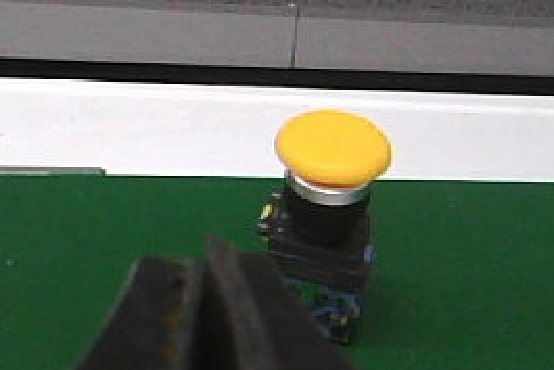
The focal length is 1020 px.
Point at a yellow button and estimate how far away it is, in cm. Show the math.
Location: (327, 145)
Opposite edges: (277, 148), (389, 148)
Size in the image = 389 - 277 = 112 px
True size ~ 3.6 cm
Distance = focal length * true size / size in the image = 1020 * 3.6 / 112 = 32.8 cm
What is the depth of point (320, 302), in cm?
35.8
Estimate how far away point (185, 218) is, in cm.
41.8
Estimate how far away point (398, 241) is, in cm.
41.2
